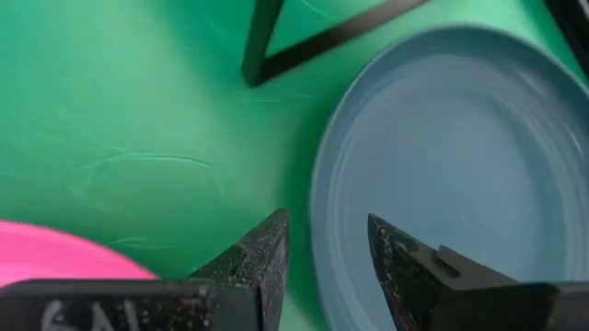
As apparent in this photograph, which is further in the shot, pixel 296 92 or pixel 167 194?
pixel 296 92

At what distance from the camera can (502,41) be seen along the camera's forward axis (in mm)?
175

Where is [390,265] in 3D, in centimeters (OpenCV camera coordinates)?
(2.7, 2.8, 8.4)

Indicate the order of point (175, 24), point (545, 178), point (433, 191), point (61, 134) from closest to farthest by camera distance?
point (61, 134) < point (175, 24) < point (433, 191) < point (545, 178)

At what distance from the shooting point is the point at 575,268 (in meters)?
0.182

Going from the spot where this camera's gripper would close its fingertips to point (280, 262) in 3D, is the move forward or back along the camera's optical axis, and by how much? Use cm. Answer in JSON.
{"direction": "back", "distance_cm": 2.5}

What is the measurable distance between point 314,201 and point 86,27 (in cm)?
12.4

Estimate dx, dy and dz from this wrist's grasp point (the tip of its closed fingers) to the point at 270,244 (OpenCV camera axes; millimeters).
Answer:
(-17, 1, -33)

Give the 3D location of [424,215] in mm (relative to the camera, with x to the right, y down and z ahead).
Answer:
(70, 26, 161)

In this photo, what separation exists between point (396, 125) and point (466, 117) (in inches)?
1.92

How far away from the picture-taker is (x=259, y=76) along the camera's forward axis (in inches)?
5.75

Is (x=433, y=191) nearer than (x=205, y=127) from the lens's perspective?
No

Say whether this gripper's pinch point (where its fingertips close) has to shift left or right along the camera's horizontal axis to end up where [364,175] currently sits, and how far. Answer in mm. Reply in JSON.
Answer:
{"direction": "right", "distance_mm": 25}

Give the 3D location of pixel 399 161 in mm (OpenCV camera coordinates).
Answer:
(56, -3, 161)

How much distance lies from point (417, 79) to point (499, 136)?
66 mm

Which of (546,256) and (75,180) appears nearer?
(75,180)

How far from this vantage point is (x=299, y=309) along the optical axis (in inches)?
5.45

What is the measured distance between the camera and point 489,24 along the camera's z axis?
0.673ft

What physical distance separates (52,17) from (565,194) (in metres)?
0.291

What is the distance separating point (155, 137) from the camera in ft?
0.420

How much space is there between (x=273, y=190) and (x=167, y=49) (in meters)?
0.080

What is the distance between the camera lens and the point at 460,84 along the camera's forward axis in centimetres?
17.6

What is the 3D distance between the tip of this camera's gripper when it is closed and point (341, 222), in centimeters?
4.1

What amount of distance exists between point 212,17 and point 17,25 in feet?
0.253

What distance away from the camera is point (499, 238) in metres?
0.174

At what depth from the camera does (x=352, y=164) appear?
0.151 metres

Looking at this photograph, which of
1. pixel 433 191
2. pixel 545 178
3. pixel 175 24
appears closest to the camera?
pixel 175 24
